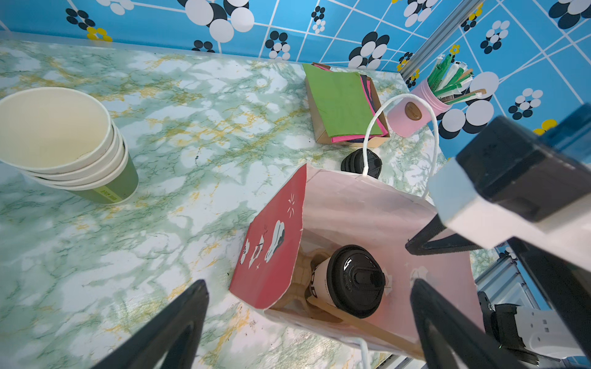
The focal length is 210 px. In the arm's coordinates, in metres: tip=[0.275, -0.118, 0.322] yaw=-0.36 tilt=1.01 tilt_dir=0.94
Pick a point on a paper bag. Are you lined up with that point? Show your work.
Paper bag: pixel (380, 214)
Spot straight below the gripper: (272, 289)
Error right in the picture ≈ 0.152 m
Error up in the picture ≈ 0.081 m
Picture right, in the arm's axes = (cos(yaw), sin(yaw)) = (cos(-0.36), sin(-0.36)) = (0.936, -0.352)
Picture up, in the arm's axes = (-sin(yaw), cos(yaw)) = (0.352, 0.936)
Move = error right × picture right + error up × picture up = 0.152 × (0.936, -0.352) + 0.081 × (0.352, 0.936) = (0.171, 0.022) m
Target = tip + move = (0.275, -0.118) + (0.171, 0.022) = (0.446, -0.096) m
Length of the move = √(0.171² + 0.022²) = 0.172 m
Lined up (within 0.02 m)? 0.172 ≥ 0.02, so no
